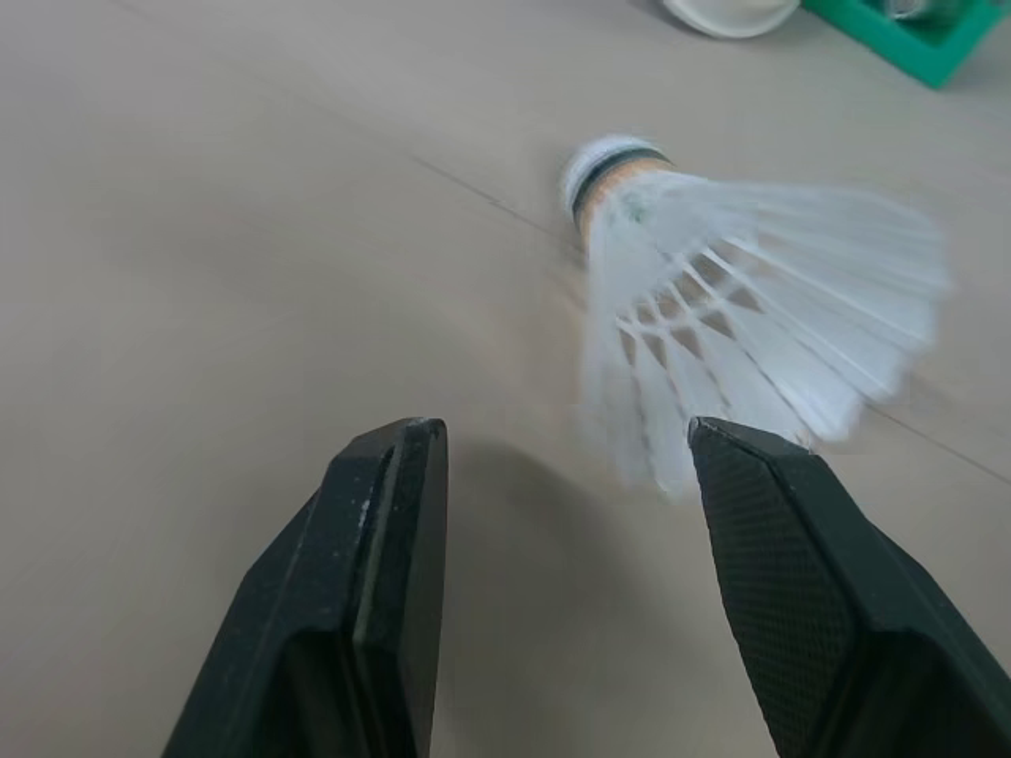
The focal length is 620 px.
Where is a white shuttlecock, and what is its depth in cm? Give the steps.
Location: (766, 307)
Endpoints: (589, 299), (902, 373)
Span in pixels = √((902 − 589)² + (373 − 299)²) = 322 px
Real span ≈ 7.1 cm
Distance = focal length × real span / span in pixels = 620 × 7.1 / 322 = 13.7 cm
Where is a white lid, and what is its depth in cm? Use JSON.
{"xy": [735, 27], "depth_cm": 22.8}
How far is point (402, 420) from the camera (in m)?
0.09
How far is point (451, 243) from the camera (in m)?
0.14
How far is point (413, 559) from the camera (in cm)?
6.5
